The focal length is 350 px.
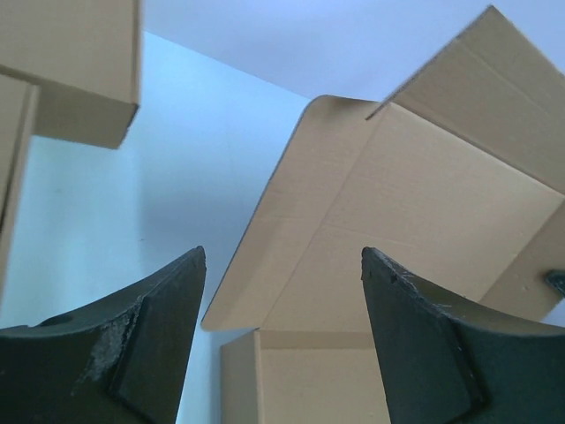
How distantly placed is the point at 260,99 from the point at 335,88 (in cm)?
14.6

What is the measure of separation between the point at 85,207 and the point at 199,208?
0.103 meters

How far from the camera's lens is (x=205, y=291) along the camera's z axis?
30.9 cm

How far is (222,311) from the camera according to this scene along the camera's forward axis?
0.218m

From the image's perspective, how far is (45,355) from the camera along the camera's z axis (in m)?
0.052

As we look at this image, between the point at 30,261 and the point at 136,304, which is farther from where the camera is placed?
the point at 30,261

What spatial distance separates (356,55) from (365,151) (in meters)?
0.381

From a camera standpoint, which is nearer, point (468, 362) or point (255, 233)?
point (468, 362)

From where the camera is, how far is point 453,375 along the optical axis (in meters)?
0.069

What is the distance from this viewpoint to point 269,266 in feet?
0.706

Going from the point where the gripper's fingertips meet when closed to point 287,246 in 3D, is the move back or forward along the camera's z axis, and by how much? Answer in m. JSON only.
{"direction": "forward", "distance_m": 0.064}

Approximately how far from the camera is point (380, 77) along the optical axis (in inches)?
22.20

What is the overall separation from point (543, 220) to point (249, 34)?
39.6cm

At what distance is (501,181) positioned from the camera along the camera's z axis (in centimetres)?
26.5

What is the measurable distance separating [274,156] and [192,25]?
0.619ft

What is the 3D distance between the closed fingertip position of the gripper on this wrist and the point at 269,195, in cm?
4.3

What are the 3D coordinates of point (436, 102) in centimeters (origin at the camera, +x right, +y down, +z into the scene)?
(8.3, -6.2, 18.9)

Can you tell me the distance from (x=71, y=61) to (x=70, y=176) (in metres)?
0.089

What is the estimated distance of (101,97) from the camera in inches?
10.44

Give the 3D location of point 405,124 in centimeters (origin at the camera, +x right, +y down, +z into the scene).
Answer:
(6.9, -5.1, 19.6)

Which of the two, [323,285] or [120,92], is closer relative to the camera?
[323,285]

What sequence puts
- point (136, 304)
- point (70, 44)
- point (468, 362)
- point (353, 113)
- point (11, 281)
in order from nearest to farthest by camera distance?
1. point (468, 362)
2. point (136, 304)
3. point (353, 113)
4. point (11, 281)
5. point (70, 44)

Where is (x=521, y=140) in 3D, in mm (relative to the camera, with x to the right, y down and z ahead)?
(161, -51, 233)

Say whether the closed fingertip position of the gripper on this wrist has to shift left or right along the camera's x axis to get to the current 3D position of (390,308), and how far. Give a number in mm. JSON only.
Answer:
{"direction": "right", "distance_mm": 35}

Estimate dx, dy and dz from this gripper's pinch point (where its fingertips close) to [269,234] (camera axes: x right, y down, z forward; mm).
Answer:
(-7, -6, 50)

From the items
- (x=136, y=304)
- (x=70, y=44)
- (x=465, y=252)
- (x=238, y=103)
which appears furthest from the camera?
(x=238, y=103)

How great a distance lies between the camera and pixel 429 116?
0.649 feet
